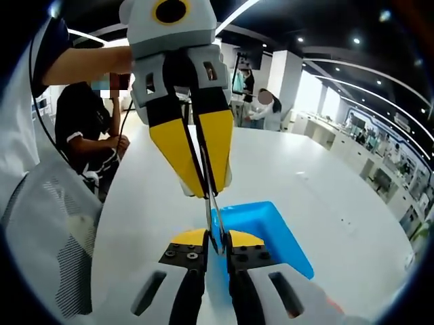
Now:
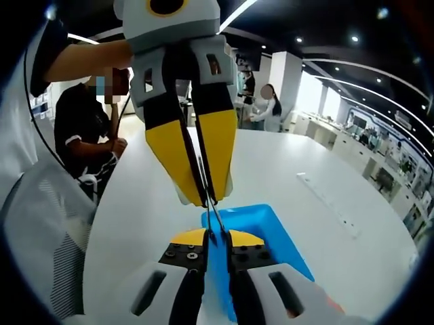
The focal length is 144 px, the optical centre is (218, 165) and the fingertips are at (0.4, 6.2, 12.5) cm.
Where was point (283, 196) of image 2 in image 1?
[283, 194]
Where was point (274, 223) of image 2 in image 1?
[277, 220]
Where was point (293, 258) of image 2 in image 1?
[297, 256]
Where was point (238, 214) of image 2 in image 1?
[240, 211]
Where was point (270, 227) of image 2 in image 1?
[273, 223]
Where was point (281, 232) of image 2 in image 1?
[284, 229]
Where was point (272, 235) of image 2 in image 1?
[275, 232]
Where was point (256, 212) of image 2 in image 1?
[259, 209]
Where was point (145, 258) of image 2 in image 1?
[147, 256]
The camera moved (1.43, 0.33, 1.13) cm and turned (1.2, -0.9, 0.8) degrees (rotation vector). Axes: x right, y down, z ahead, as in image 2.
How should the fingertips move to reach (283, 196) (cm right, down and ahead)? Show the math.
In image 1: (283, 194)
Lens distortion: small
Without the rotation = (283, 194) rotated by (-1.2, 0.9, -0.8) degrees = (286, 196)
Parallax in x = 286 - 283 = 3 px, too small to triangulate
Depth ≈ 33.8 cm
Right of the camera ≈ 16.7 cm
Down from the camera ≈ 7.9 cm
Offset = (right, down, depth) - fingertips = (16.7, 7.9, 33.8) - (0.4, 6.2, 12.5) = (16.3, 1.7, 21.3) cm
If I closed now, would that point be between the fingertips? no
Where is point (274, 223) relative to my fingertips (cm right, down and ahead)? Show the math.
In image 1: (277, 220)
Lens distortion: too large to triangulate
Depth ≈ 21.1 cm
Right of the camera ≈ 9.3 cm
Down from the camera ≈ 9.6 cm
Offset = (right, down, depth) - fingertips = (9.3, 9.6, 21.1) - (0.4, 6.2, 12.5) = (8.9, 3.4, 8.6) cm
If I closed now, would that point be between the fingertips? no
